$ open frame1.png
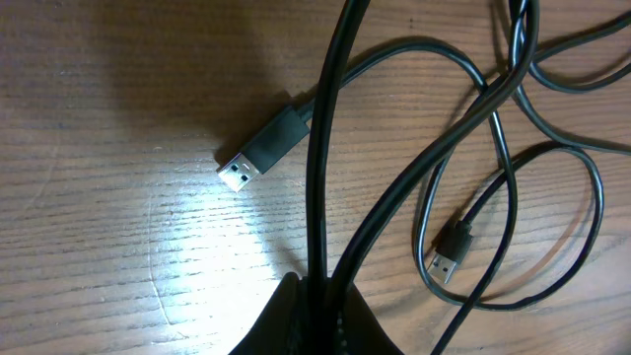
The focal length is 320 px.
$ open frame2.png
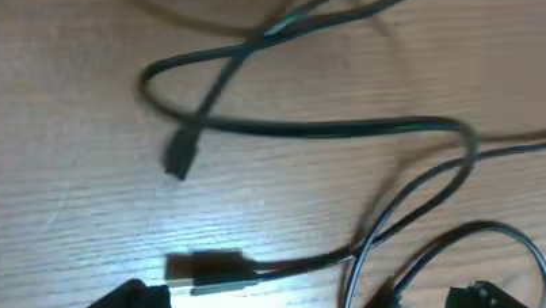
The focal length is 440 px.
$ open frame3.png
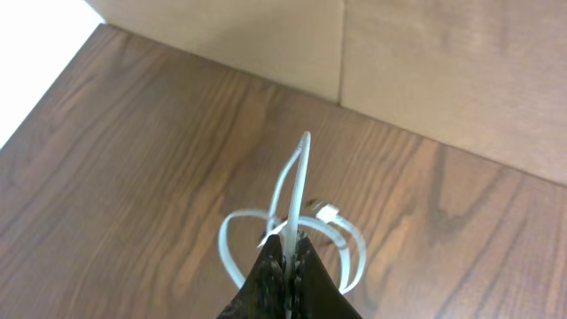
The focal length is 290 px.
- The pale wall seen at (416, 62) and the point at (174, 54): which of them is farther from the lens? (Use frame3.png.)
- The point at (174, 54)
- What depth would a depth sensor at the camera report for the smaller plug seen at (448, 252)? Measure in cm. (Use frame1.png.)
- 18.3 cm
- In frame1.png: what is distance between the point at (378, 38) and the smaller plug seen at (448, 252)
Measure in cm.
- 12.3 cm
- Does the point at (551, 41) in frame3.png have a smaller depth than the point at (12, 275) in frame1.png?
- No
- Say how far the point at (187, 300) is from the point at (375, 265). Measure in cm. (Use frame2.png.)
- 10.6 cm
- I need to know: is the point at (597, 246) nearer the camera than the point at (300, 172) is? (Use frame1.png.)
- No
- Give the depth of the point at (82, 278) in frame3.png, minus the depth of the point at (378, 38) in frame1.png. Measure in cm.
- 19.2 cm
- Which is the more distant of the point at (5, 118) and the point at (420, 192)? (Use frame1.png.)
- The point at (420, 192)
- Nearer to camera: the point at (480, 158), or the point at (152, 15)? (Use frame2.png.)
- The point at (152, 15)
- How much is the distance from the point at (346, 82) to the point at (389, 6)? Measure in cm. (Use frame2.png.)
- 4.9 cm
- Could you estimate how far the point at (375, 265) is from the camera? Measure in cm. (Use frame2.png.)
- 25.1 cm
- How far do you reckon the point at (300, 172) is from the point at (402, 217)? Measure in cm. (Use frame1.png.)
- 6.4 cm
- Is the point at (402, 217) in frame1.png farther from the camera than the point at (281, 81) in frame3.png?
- No
